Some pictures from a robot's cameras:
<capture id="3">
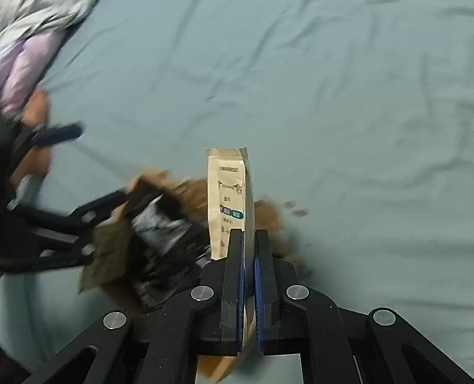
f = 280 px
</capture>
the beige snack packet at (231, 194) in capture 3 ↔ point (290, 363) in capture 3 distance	9 in
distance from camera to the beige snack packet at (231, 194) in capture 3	5 in
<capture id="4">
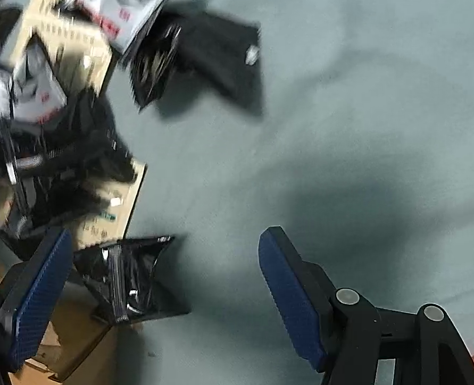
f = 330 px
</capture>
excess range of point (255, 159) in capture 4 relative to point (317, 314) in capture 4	3 in
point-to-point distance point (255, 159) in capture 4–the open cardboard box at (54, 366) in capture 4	5 in
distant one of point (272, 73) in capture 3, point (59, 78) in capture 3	point (59, 78) in capture 3
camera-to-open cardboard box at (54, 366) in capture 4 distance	5 in
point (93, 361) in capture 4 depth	6 in
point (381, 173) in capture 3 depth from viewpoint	10 in
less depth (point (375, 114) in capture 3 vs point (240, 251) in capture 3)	point (240, 251) in capture 3
